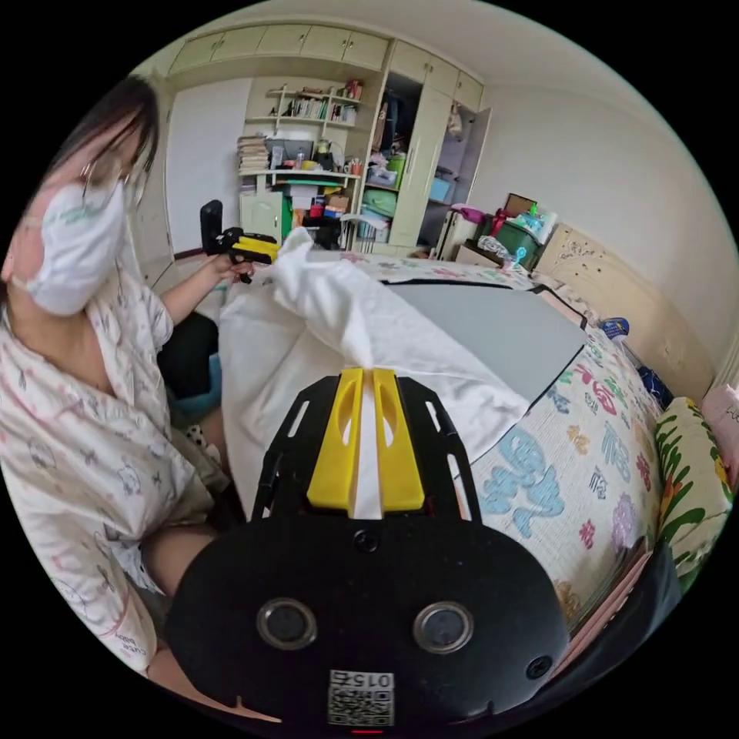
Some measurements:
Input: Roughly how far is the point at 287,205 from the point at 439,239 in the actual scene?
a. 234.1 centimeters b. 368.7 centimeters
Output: a. 234.1 centimeters
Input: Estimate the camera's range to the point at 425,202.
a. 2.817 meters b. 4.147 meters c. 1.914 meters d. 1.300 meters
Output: a. 2.817 meters
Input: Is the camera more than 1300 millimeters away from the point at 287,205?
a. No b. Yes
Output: b. Yes
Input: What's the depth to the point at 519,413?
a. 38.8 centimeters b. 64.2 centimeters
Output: a. 38.8 centimeters
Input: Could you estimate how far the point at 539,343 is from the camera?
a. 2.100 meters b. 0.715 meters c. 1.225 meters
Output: b. 0.715 meters
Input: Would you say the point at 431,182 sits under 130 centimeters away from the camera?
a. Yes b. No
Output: b. No
